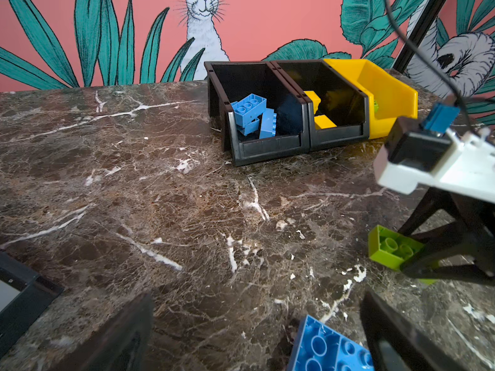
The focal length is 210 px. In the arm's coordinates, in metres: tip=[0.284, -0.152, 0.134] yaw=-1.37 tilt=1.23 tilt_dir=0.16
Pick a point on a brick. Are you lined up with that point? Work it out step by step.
Brick: at (390, 250)
Where the gripper would land if it went straight down: (236, 351)
Error right in the image ≈ 0.154 m
Error up in the image ≈ 0.075 m
Image right, in the arm's axes = (cos(yaw), sin(yaw)) = (cos(-1.37), sin(-1.37)) = (0.199, -0.980)
Image up, in the arm's axes = (-sin(yaw), cos(yaw)) = (0.980, 0.199)
Move = error right × image right + error up × image up = 0.154 × (0.199, -0.980) + 0.075 × (0.980, 0.199) = (0.104, -0.136) m
Goal = tip + move = (0.284, -0.152) + (0.104, -0.136) = (0.388, -0.288) m
Length of the move = √(0.104² + (-0.136)²) = 0.171 m
Lined up (within 0.02 m)? 0.171 ≥ 0.02, so no
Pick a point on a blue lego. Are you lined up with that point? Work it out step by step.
Blue lego: at (328, 353)
Where the gripper would land if it went straight down: (236, 351)
Error right in the image ≈ 0.074 m
Error up in the image ≈ -0.003 m
Image right, in the arm's axes = (cos(yaw), sin(yaw)) = (cos(-1.37), sin(-1.37)) = (0.199, -0.980)
Image up, in the arm's axes = (-sin(yaw), cos(yaw)) = (0.980, 0.199)
Move = error right × image right + error up × image up = 0.074 × (0.199, -0.980) + (-0.003) × (0.980, 0.199) = (0.012, -0.073) m
Goal = tip + move = (0.284, -0.152) + (0.012, -0.073) = (0.296, -0.225) m
Length of the move = √(0.012² + (-0.073)²) = 0.074 m
Lined up (within 0.02 m)? 0.074 ≥ 0.02, so no
